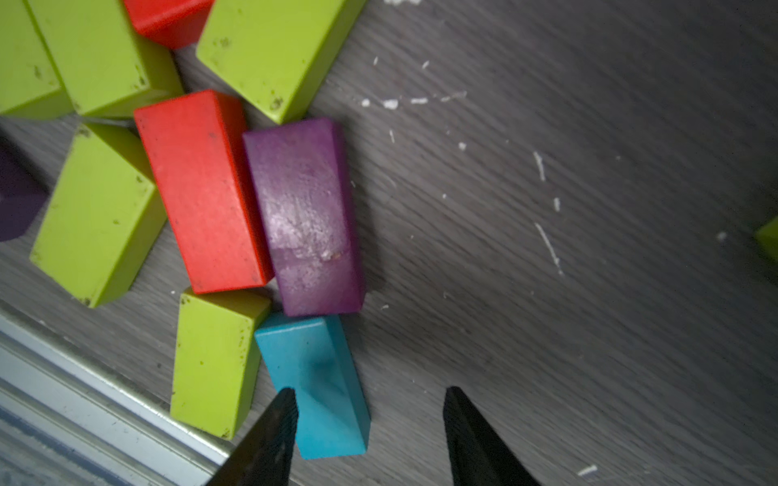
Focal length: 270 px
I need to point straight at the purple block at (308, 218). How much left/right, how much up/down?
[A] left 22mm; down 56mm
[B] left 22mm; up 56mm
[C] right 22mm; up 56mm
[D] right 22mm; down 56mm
B
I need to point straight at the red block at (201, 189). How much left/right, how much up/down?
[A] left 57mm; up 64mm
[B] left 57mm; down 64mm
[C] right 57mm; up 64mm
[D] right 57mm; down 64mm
A
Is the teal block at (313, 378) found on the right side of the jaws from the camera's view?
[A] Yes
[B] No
B
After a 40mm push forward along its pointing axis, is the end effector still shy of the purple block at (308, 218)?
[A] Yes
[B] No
B
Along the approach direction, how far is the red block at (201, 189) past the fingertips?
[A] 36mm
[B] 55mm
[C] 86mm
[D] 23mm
D
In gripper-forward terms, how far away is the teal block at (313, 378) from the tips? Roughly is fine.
9mm
